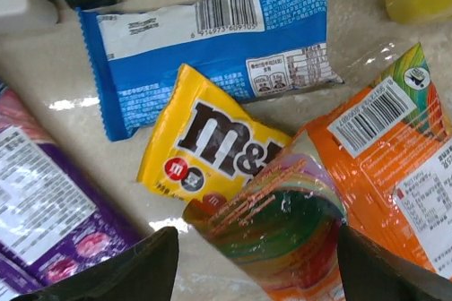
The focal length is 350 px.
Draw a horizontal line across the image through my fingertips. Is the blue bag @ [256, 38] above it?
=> Yes
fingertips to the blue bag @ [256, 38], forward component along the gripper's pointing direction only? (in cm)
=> Approx. 7 cm
